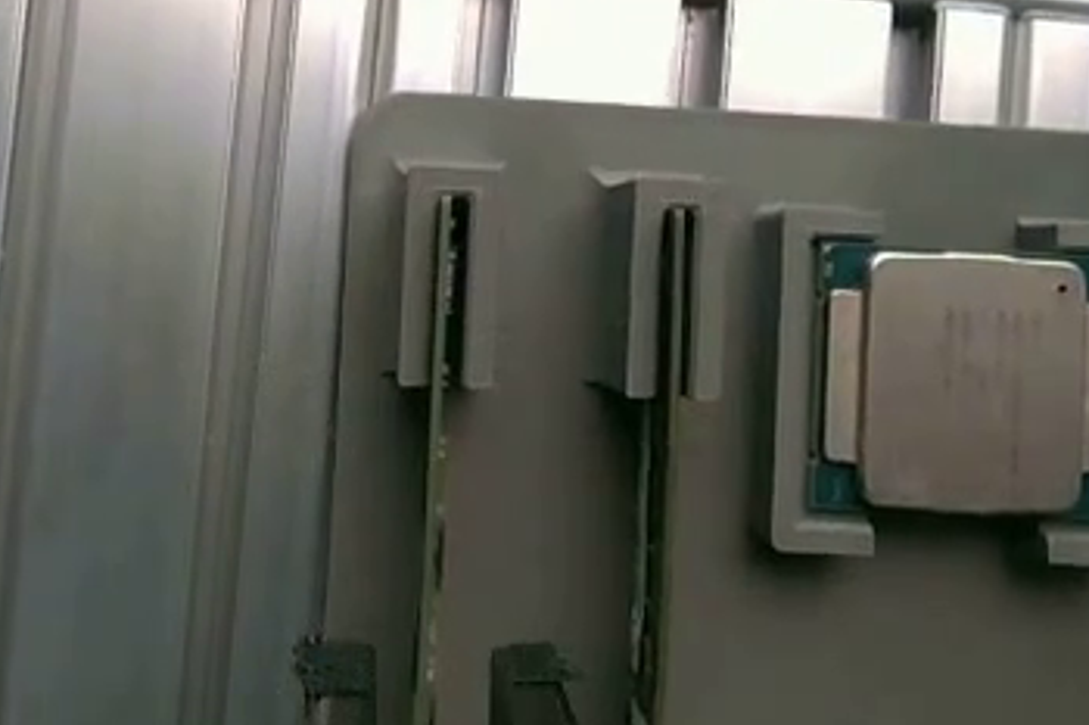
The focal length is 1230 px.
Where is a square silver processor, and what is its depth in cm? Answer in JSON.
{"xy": [975, 359], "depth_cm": 20.3}
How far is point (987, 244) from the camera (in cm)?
21.8
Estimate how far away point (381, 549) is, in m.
0.213
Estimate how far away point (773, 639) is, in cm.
21.2
